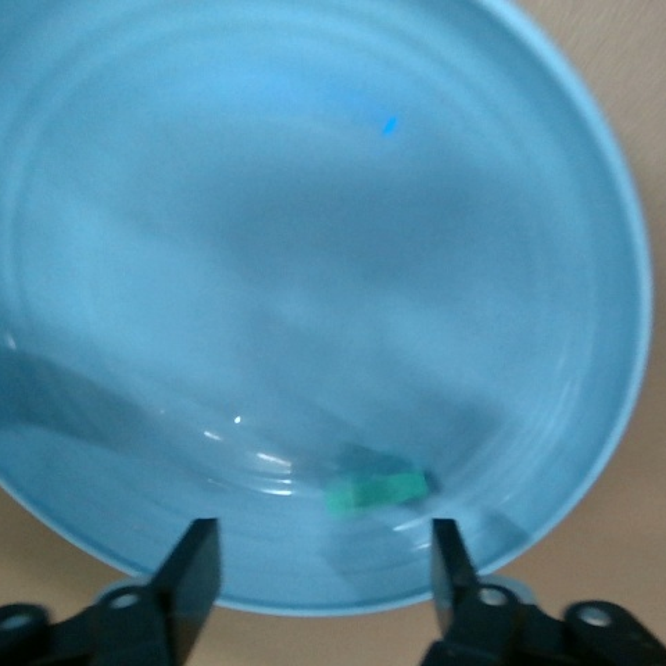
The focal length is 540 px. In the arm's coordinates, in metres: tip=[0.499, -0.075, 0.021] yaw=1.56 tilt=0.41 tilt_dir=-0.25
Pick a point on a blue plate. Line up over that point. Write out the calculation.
Blue plate: pixel (576, 208)
Where the gripper would land: (333, 497)
Error right in the picture ≈ 0.063 m
Error up in the picture ≈ 0.099 m
Picture right, in the arm's axes = (cos(yaw), sin(yaw)) = (cos(1.56), sin(1.56)) = (0.011, 1.000)
Picture up, in the arm's axes = (-sin(yaw), cos(yaw)) = (-1.000, 0.011)
Move = error right × picture right + error up × picture up = 0.063 × (0.011, 1.000) + 0.099 × (-1.000, 0.011) = (-0.098, 0.064) m
New position = tip + move = (0.499, -0.075) + (-0.098, 0.064) = (0.401, -0.011) m
Length of the move = √((-0.098)² + 0.064²) = 0.117 m
Lined up already (within 0.02 m)? 0.117 ≥ 0.02, so no
